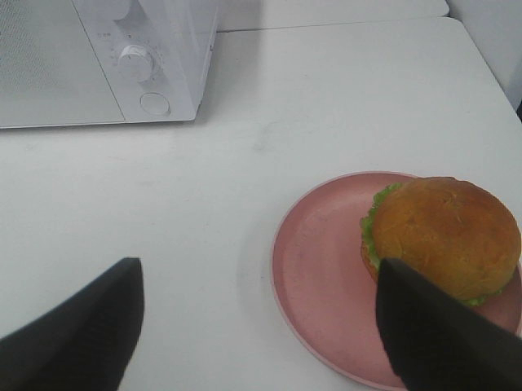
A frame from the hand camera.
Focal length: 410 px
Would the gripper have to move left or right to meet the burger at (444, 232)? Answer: It's right for the burger at (444, 232).
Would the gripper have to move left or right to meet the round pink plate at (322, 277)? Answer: It's right for the round pink plate at (322, 277).
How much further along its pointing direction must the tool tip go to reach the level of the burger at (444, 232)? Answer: It's 153 millimetres.
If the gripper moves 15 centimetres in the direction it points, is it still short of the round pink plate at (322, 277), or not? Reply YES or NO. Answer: YES.
